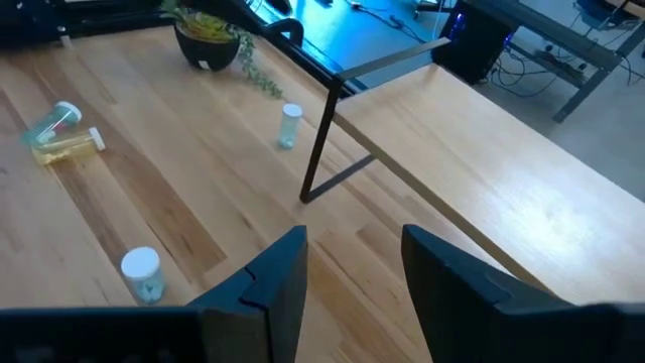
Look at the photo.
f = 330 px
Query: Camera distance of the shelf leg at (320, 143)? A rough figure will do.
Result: about 0.34 m
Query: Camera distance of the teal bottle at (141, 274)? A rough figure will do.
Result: about 0.25 m
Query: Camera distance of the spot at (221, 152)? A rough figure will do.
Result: about 0.43 m
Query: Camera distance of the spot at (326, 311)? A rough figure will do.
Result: about 0.33 m
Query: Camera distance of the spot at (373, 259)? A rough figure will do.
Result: about 0.39 m
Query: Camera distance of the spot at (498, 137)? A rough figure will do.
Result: about 0.34 m
